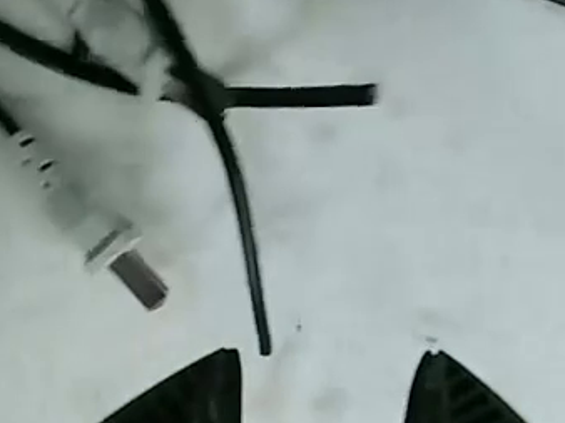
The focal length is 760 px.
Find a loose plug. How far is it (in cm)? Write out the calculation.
Position in the image: (122, 263)
Edges: (14, 150), (164, 300)
Apparent size = √((164 − 14)² + (300 − 150)²) = 212 px
Real size ≈ 5.3 cm
Depth = focal length × real size / apparent size = 760 × 5.3 / 212 = 19.0 cm
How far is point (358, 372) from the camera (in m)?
0.217
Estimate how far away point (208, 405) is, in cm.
12.1
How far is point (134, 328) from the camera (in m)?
0.207
